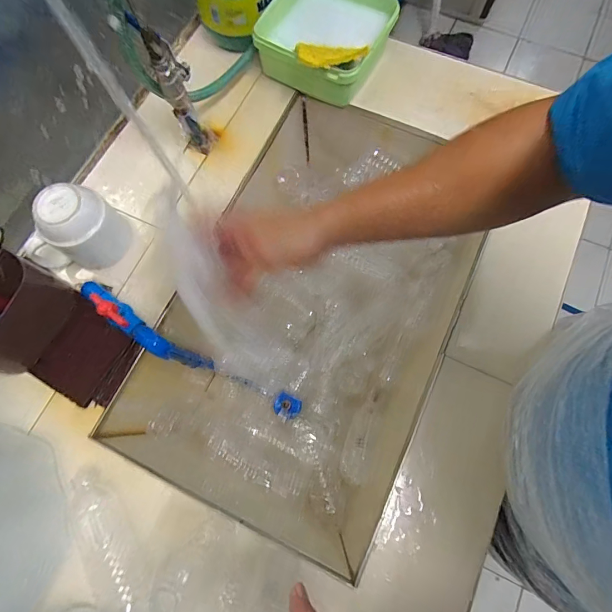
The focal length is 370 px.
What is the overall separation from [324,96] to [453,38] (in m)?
1.97

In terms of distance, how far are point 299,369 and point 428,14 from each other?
2.53m

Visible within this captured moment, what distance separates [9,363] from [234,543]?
1.285 feet

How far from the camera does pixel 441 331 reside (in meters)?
0.67

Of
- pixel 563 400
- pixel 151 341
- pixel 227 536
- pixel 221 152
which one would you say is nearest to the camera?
pixel 563 400

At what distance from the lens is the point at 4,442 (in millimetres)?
457

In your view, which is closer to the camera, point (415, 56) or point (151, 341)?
point (151, 341)

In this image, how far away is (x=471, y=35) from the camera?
217.9 centimetres

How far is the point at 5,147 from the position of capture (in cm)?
50.0

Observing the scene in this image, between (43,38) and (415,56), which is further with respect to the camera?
(415,56)

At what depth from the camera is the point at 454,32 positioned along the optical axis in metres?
2.06

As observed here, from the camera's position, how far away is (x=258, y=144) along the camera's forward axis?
68.6cm

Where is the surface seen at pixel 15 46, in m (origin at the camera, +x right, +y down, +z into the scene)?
(-0.363, -0.325, 0.464)

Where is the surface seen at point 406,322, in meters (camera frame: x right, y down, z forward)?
(0.183, 0.031, 0.673)

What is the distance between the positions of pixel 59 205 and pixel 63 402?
0.27 metres

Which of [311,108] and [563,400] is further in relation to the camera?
[311,108]

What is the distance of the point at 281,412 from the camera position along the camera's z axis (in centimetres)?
74.3

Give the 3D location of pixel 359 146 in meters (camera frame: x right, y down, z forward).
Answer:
(0.111, -0.332, 0.773)

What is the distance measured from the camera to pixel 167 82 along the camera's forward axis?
20.29 inches

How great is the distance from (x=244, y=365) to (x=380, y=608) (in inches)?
17.11

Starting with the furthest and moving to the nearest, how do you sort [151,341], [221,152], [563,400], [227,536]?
[221,152], [151,341], [227,536], [563,400]

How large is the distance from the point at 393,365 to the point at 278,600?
408 mm

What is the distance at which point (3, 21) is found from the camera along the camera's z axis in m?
0.44
